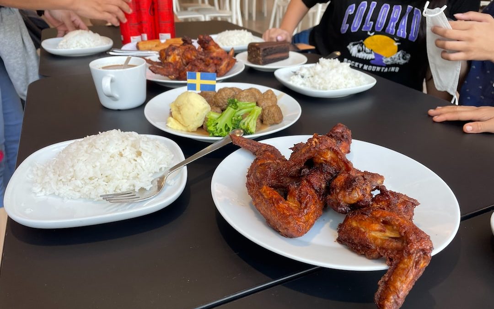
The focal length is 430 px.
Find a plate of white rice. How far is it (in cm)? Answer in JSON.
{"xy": [89, 177], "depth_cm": 48.9}
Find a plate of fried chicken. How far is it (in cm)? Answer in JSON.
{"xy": [337, 205], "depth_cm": 43.8}
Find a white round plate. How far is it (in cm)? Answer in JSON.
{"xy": [325, 226], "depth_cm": 45.1}
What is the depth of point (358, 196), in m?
0.426
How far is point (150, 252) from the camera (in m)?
0.437
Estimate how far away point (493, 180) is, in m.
0.563
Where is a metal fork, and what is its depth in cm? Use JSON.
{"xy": [163, 178], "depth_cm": 50.2}
